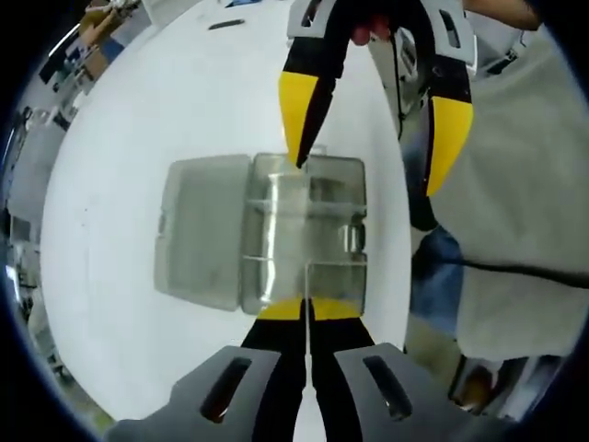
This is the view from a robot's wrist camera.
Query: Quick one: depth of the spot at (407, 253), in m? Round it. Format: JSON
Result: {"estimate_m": 0.23}
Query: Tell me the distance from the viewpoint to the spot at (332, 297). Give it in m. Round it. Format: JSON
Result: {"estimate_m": 0.21}
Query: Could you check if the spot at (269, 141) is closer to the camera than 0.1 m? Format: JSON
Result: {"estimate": false}
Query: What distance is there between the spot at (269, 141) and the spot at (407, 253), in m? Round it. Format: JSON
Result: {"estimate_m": 0.24}
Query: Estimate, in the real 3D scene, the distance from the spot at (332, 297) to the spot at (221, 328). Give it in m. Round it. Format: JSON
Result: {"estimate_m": 0.14}
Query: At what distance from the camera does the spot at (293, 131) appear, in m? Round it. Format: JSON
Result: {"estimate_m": 0.09}
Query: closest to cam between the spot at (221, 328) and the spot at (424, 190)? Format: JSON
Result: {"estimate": "spot at (424, 190)"}
